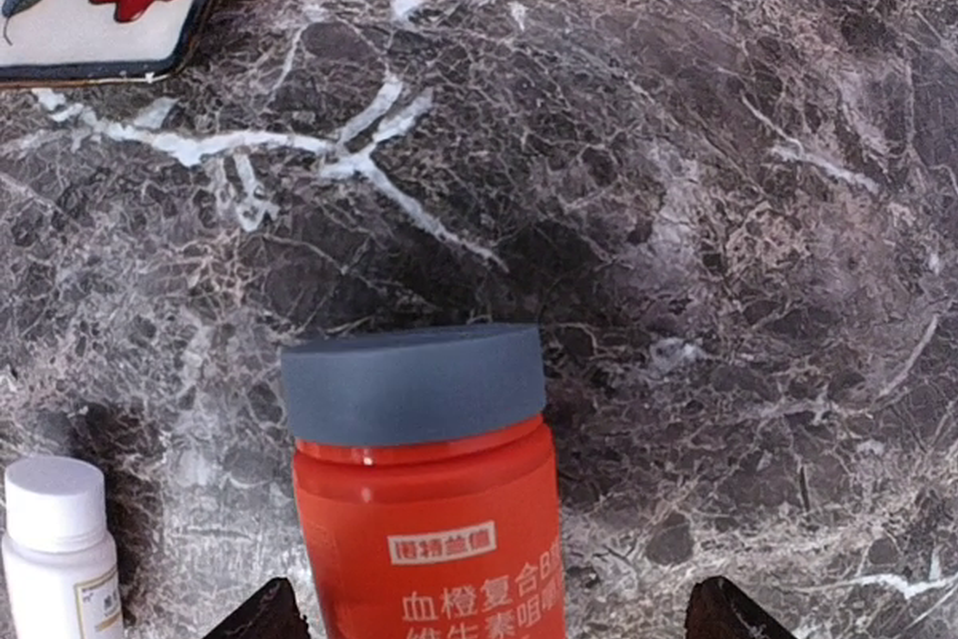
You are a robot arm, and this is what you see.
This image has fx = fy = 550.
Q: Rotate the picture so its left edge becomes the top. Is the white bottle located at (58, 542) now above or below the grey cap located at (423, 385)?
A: Above.
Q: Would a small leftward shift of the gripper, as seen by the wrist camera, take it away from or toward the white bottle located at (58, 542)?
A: Toward.
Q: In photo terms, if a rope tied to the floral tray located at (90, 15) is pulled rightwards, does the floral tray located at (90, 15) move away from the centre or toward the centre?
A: Toward the centre.
